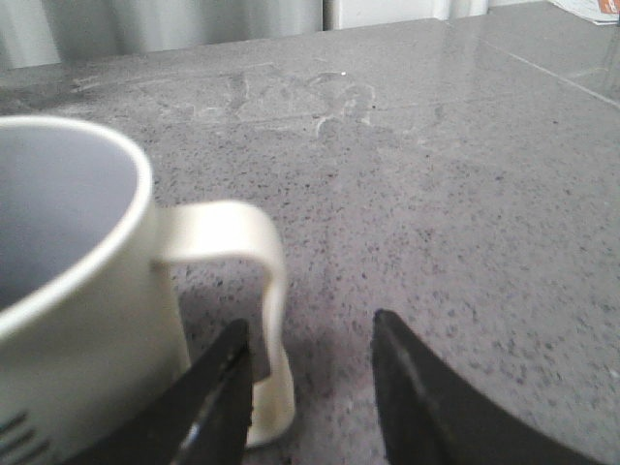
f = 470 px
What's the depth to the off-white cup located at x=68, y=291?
2.8 in.
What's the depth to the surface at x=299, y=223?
9.5 in.
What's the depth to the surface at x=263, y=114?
13.9 in.
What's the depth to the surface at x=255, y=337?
7.1 in.
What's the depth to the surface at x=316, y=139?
12.6 in.
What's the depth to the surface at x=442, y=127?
12.9 in.
